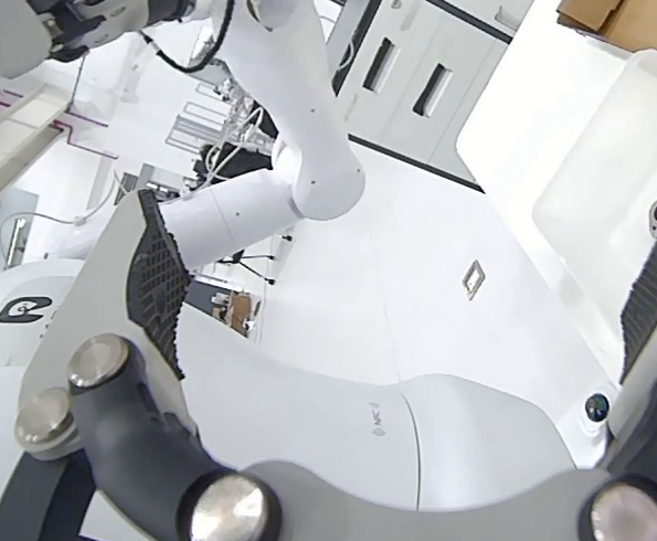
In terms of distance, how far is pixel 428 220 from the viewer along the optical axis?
281.2cm

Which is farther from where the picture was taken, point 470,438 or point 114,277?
point 470,438

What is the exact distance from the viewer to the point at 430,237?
2729mm

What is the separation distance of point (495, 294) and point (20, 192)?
5868 millimetres

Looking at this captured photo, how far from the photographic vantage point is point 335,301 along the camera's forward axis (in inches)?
153.04

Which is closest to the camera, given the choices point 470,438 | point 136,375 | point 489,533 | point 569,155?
point 489,533

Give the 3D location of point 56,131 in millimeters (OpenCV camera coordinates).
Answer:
(-2932, -1488, 6072)

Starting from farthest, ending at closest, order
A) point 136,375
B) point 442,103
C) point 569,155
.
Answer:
point 442,103 → point 569,155 → point 136,375

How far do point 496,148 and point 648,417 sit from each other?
83.7 centimetres

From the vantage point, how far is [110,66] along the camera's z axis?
5.736 meters

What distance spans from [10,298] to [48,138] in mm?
6384

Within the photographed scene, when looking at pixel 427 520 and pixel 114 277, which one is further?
pixel 114 277

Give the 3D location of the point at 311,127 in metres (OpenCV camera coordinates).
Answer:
(-0.027, -0.152, 0.577)

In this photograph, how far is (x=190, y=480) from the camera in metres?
0.072

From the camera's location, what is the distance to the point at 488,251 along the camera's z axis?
83.23 inches

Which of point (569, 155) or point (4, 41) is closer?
point (4, 41)

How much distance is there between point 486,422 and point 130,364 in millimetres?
515

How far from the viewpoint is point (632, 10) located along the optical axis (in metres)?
0.560

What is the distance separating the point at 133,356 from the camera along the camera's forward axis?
0.281 feet

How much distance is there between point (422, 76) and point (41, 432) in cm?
106.4

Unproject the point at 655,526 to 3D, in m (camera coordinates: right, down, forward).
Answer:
(0.034, 0.028, 0.055)

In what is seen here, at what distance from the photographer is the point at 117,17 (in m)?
0.374

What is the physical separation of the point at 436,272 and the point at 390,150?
1.488 meters
